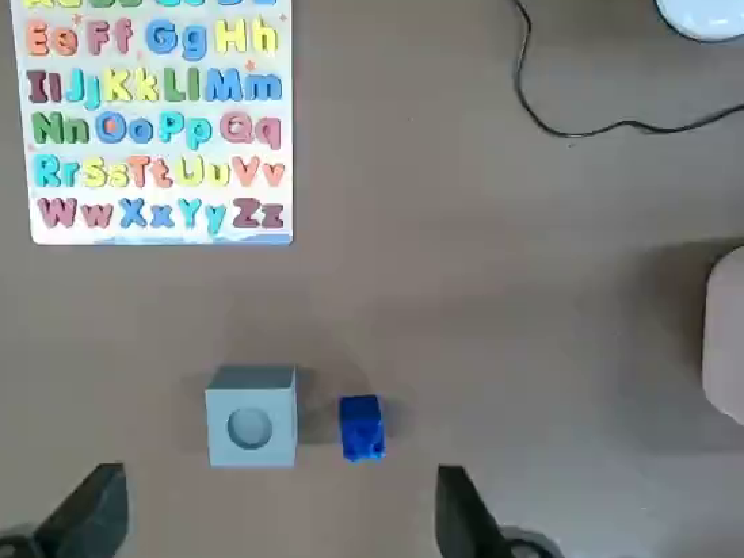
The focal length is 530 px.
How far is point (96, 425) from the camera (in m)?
0.646
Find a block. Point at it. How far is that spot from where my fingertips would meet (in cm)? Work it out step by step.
Where the fingertips would meet: at (284, 473), depth ≈ 15.6 cm
Block: at (251, 404), depth ≈ 55.5 cm
Ahead = object depth - fingertip depth = 55.5 - 15.6 = 39.9 cm
Right of the fingertips ≈ -5.6 cm
Down from the fingertips ≈ 5.7 cm
Distance = √(ahead² + right² + down²) = √(39.9² + (-5.6)² + 5.7²) = 40.7 cm
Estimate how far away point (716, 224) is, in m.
0.574
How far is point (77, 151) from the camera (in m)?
0.583
